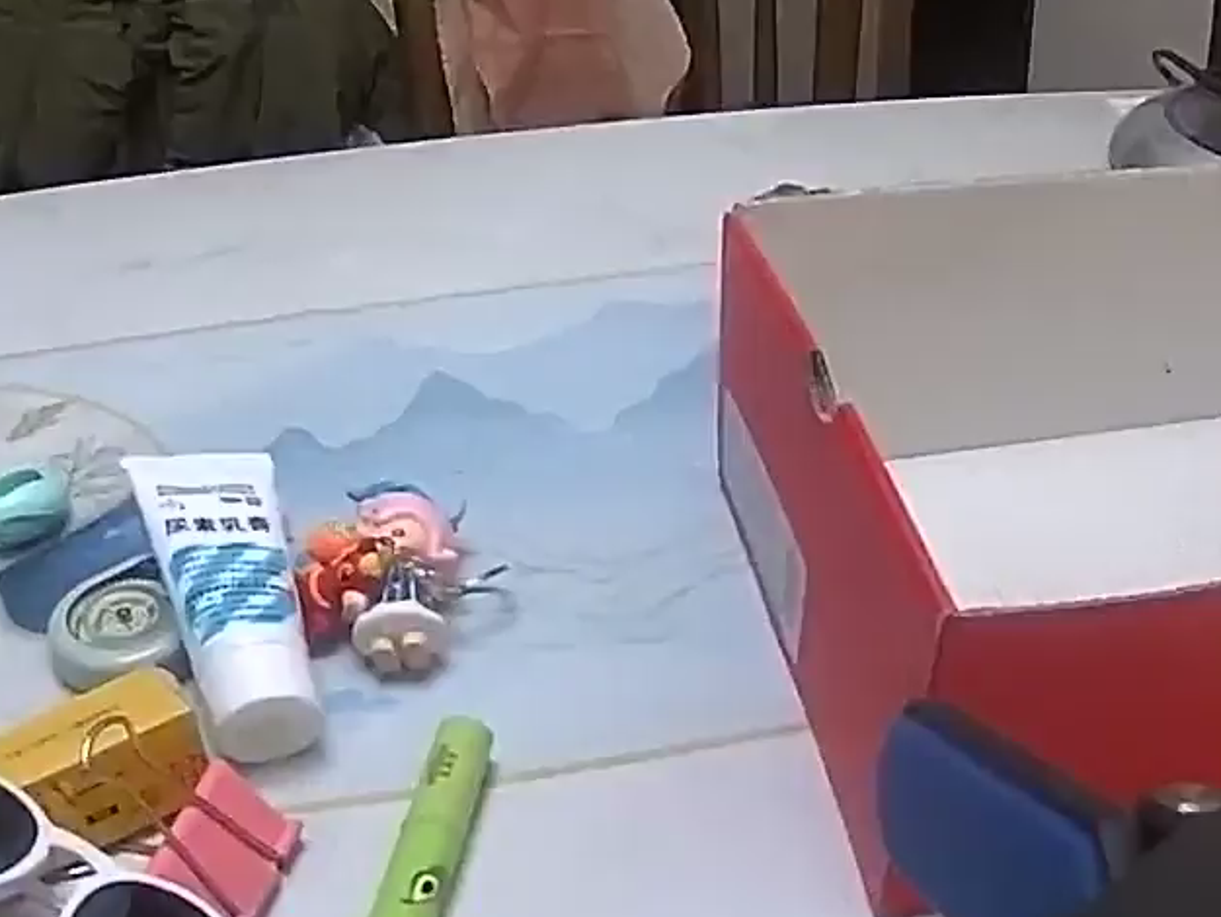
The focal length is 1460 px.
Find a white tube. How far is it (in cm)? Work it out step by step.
Pixel: (217, 523)
Endpoints: (179, 616), (291, 582)
Size in pixels = sqrt((291 - 179)^2 + (616 - 582)^2) = 117 px
Physical size: about 3.6 cm
Depth = focal length * physical size / size in pixels = 1460 * 3.6 / 117 = 44.9 cm
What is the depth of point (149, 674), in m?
0.412
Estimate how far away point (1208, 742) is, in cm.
31.9
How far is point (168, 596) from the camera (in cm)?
44.2
